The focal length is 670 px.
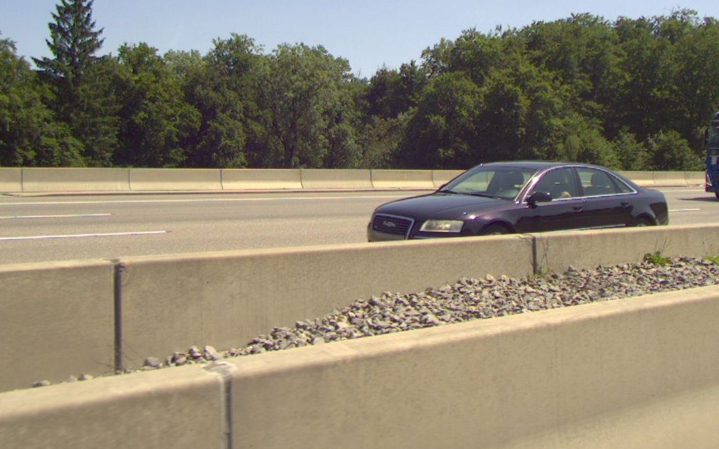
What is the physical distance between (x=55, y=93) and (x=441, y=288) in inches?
2701

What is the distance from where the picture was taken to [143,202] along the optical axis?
17.2 m

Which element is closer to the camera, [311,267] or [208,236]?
[311,267]

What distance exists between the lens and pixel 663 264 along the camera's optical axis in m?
6.31

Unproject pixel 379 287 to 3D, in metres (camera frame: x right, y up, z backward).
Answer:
(0.13, -0.43, -4.88)

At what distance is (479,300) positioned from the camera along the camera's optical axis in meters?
4.71

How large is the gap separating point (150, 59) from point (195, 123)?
28.9 ft

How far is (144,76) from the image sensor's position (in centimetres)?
7187

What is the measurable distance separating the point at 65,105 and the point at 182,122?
48.9 feet

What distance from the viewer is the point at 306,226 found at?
42.5 feet

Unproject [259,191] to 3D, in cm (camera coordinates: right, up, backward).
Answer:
(-347, 108, -2273)

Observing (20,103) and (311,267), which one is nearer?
(311,267)

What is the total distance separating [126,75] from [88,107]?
559cm

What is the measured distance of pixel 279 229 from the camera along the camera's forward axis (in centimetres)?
1239

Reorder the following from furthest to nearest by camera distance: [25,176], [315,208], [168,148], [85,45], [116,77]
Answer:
[168,148]
[116,77]
[85,45]
[25,176]
[315,208]

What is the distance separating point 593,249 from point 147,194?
53.1 ft

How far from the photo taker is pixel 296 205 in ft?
58.6

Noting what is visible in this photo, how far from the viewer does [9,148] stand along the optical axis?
58275mm

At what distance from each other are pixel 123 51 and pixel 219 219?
68.2 metres

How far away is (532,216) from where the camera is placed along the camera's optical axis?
30.9 ft

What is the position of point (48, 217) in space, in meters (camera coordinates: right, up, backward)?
(-6.18, 0.12, -12.88)

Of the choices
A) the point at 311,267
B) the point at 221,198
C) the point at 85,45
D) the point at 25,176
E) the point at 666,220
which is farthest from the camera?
the point at 85,45

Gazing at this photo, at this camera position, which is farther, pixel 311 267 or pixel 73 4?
pixel 73 4
